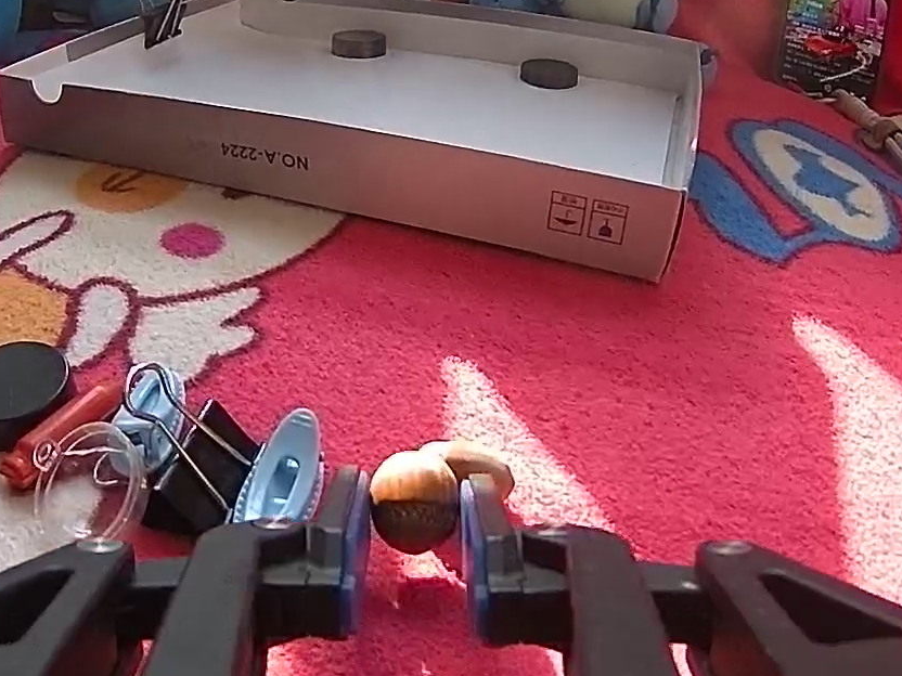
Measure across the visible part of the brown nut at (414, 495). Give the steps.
True size ≈ 1.8 cm
Opposite edges: (414, 452), (414, 554)
Size in pixels = 554 − 452 = 102 px
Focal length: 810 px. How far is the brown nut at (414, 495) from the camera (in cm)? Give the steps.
Distance from the camera = focal length × true size / size in pixels = 810 × 1.8 / 102 = 14.3 cm
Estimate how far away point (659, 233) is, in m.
0.258
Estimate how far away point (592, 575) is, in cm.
8.4
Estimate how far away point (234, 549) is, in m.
0.089
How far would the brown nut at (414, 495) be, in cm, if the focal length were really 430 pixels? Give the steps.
Distance from the camera = focal length × true size / size in pixels = 430 × 1.8 / 102 = 7.6 cm
